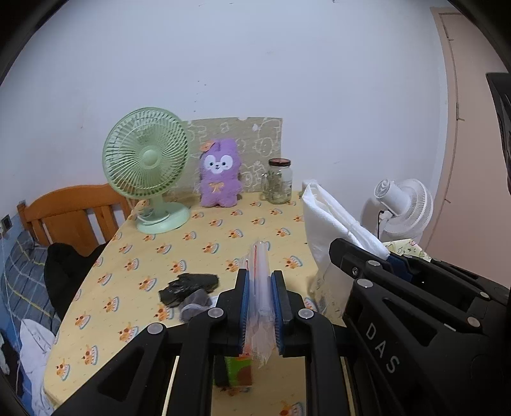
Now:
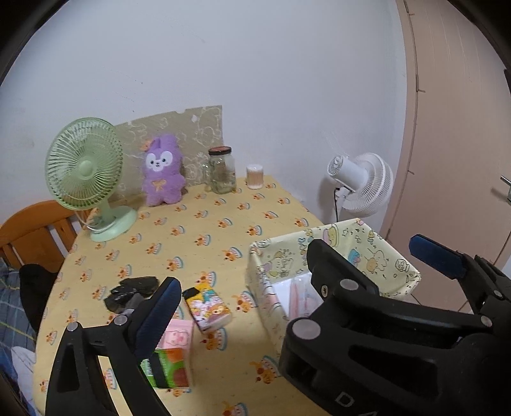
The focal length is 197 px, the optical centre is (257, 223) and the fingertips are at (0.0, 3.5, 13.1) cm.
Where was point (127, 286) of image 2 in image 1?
[188, 280]
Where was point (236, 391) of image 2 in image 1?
[296, 391]
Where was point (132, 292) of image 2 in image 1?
[194, 287]
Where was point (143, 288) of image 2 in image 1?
[205, 285]
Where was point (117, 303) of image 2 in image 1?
[174, 297]
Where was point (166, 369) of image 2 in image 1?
[230, 367]
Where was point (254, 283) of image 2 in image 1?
[322, 289]
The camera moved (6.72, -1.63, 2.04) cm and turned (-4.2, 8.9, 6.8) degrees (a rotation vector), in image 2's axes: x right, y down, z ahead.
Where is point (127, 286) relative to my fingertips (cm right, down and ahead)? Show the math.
Match in image 1: (188, 280)
Lens distortion: too large to triangulate
Depth by eye ≈ 25.5 cm
Right of the camera ≈ -21.0 cm
Down from the camera ≈ 10.1 cm
From the fingertips = (right, down, depth) - fingertips = (-21.0, 10.1, 25.5) - (0.0, 3.5, 13.1) = (-21.0, 6.6, 12.4) cm
Would the fingertips close on that exact spot? no
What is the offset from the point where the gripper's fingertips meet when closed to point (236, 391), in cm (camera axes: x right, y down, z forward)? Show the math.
Match in image 1: (296, 391)
Lens distortion: too large to triangulate
Depth by eye ≈ 17.2 cm
Right of the camera ≈ -2.5 cm
Down from the camera ≈ 20.2 cm
From the fingertips = (right, down, depth) - fingertips = (-2.5, 20.2, 17.2) - (0.0, 3.5, 13.1) = (-2.5, 16.7, 4.1) cm
Would the fingertips close on that exact spot? no
